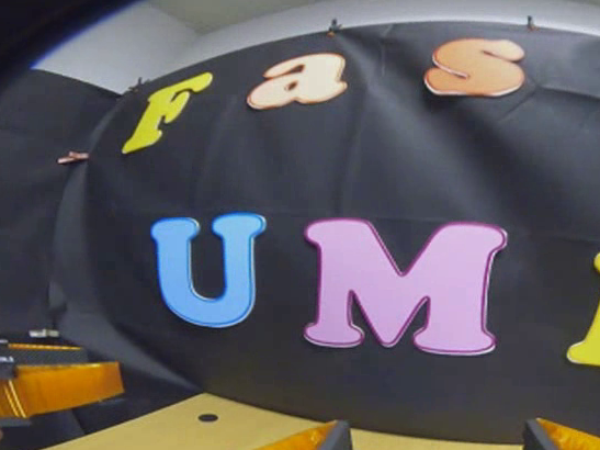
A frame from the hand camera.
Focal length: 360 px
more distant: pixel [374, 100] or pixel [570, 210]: Pixel [374, 100]
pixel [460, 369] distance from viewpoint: 576 mm
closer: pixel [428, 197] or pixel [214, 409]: Pixel [428, 197]
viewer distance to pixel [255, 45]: 857 mm
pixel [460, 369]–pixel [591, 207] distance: 445 mm
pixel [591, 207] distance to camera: 467 mm
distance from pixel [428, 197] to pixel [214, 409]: 900 mm
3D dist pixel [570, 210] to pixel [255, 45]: 894 mm
